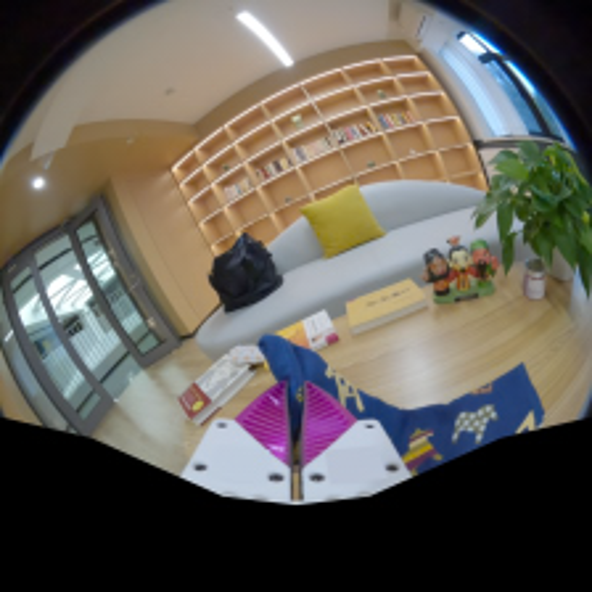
Prompt: So how far away from us is the spot at pixel x=440, y=212 in this picture (meters)? No need to be exact. Just the number.
Response: 1.2

Prompt: How far off is the spot at pixel x=342, y=344 from whoever took this picture (meters)? No need to be exact. Just the number.
Response: 0.5

Prompt: I need the actual distance from the spot at pixel x=247, y=146 to the spot at pixel x=299, y=186, not the on-screen one. Measure in meters. No need to be exact. Just the number.
Response: 0.9

Prompt: Estimate the camera's range to the spot at pixel x=247, y=146. Measure in meters. No need to be exact. Just the number.
Response: 2.6

